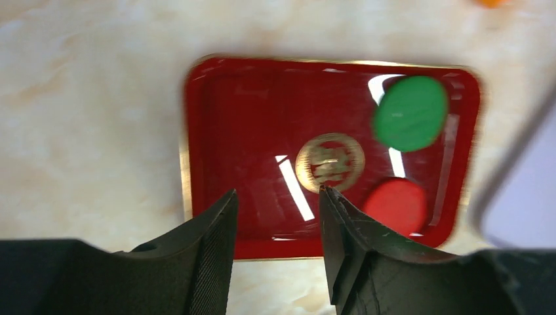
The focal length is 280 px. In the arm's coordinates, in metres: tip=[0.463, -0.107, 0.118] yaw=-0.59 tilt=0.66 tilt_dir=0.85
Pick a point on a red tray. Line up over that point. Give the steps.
Red tray: at (271, 106)
Spot straight below the gripper: (271, 156)
Error right in the image ≈ 0.000 m
Error up in the image ≈ 0.041 m
Image right, in the arm's axes = (cos(yaw), sin(yaw)) = (cos(-0.59), sin(-0.59)) = (0.831, -0.556)
Image up, in the arm's axes = (-sin(yaw), cos(yaw)) = (0.556, 0.831)
Move = error right · image right + error up · image up = 0.000 · (0.831, -0.556) + 0.041 · (0.556, 0.831) = (0.023, 0.034) m
Target = tip + move = (0.463, -0.107) + (0.023, 0.034) = (0.486, -0.073) m
Distance to move = √(0.023² + 0.034²) = 0.041 m
Already lined up (within 0.02 m)? 0.041 ≥ 0.02, so no
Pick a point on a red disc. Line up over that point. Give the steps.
Red disc: at (395, 206)
Spot straight below the gripper: (271, 156)
Error right in the image ≈ 0.114 m
Error up in the image ≈ -0.049 m
Image right, in the arm's axes = (cos(yaw), sin(yaw)) = (cos(-0.59), sin(-0.59)) = (0.831, -0.556)
Image up, in the arm's axes = (-sin(yaw), cos(yaw)) = (0.556, 0.831)
Move = error right · image right + error up · image up = 0.114 · (0.831, -0.556) + (-0.049) · (0.556, 0.831) = (0.067, -0.104) m
Target = tip + move = (0.463, -0.107) + (0.067, -0.104) = (0.530, -0.211) m
Distance to move = √(0.067² + (-0.104)²) = 0.124 m
Already lined up (within 0.02 m)? 0.124 ≥ 0.02, so no
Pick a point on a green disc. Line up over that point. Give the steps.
Green disc: at (412, 111)
Spot straight below the gripper: (271, 156)
Error right in the image ≈ 0.119 m
Error up in the image ≈ 0.039 m
Image right, in the arm's axes = (cos(yaw), sin(yaw)) = (cos(-0.59), sin(-0.59)) = (0.831, -0.556)
Image up, in the arm's axes = (-sin(yaw), cos(yaw)) = (0.556, 0.831)
Move = error right · image right + error up · image up = 0.119 · (0.831, -0.556) + 0.039 · (0.556, 0.831) = (0.121, -0.034) m
Target = tip + move = (0.463, -0.107) + (0.121, -0.034) = (0.584, -0.141) m
Distance to move = √(0.121² + (-0.034)²) = 0.126 m
Already lined up (within 0.02 m)? 0.126 ≥ 0.02, so no
